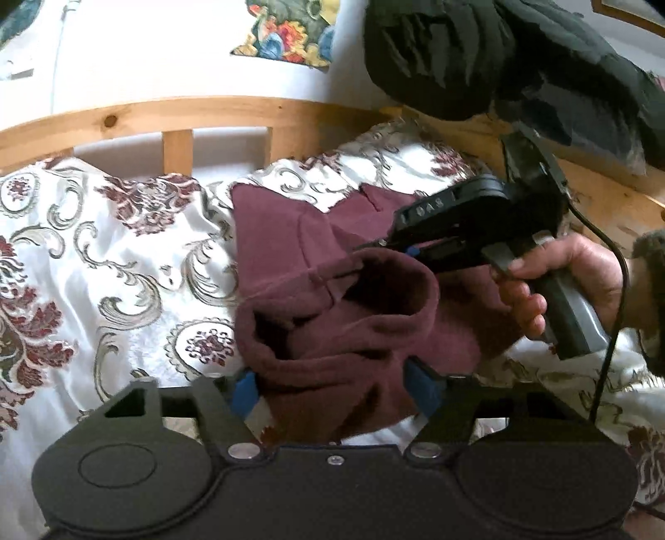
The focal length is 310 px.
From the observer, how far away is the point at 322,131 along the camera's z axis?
558 mm

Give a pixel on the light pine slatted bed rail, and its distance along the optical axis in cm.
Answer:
(208, 112), 39.7 cm

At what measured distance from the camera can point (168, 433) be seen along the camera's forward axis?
0.061 m

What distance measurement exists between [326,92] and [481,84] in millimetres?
349

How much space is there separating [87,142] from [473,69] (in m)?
0.568

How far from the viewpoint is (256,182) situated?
44.9 cm

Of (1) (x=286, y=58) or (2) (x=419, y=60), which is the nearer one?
(2) (x=419, y=60)

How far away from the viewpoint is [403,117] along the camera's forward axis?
1.829 ft

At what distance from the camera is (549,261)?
178mm

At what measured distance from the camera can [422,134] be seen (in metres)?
0.533

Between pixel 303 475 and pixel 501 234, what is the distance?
220 millimetres

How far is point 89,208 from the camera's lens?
0.914 feet

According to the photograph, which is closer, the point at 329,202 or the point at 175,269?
the point at 175,269

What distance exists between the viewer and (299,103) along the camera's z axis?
495mm

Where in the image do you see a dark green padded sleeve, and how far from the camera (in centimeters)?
[498,62], 34.4 centimeters

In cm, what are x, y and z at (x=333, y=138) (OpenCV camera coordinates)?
(-0.7, -30.5, 58.5)

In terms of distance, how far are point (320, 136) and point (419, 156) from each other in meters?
0.197

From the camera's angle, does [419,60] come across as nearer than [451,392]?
No

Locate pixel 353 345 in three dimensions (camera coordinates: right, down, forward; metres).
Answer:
(0.008, 0.027, 0.147)
